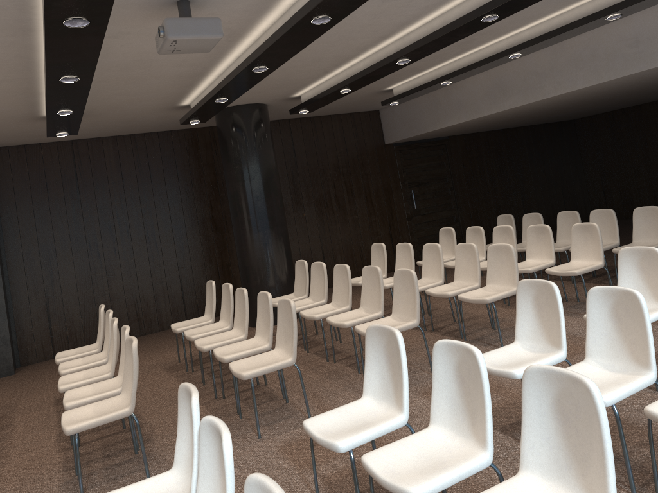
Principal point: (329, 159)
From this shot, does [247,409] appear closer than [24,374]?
Yes

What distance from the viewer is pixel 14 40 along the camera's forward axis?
404 cm

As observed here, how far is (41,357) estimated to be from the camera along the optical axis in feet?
26.5

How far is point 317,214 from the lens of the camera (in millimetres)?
10277

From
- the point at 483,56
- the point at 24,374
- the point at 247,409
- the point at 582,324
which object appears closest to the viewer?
the point at 247,409

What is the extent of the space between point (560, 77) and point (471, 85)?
168 centimetres

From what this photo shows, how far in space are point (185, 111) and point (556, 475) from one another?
666 centimetres

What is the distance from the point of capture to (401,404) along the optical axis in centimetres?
300

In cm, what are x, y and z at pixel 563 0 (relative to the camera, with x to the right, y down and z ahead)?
(227, -154, 545)

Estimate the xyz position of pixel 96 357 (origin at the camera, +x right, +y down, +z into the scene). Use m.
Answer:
(-2.33, 1.99, 5.66)

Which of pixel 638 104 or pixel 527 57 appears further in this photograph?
pixel 638 104

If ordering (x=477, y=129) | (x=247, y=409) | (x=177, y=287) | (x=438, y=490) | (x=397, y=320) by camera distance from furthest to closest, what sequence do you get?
1. (x=477, y=129)
2. (x=177, y=287)
3. (x=397, y=320)
4. (x=247, y=409)
5. (x=438, y=490)

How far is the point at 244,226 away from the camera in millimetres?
7979

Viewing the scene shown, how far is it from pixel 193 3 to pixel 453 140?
8781 mm

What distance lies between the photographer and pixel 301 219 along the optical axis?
10125mm

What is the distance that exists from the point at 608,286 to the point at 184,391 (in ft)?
7.94

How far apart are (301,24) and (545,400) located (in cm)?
284

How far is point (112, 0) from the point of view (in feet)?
10.0

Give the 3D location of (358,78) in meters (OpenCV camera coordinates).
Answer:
(0.33, -0.92, 6.41)

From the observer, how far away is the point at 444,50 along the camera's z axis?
22.1 ft

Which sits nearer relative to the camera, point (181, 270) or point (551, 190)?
point (181, 270)

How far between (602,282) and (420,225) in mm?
4442

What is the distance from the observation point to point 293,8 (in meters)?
4.27
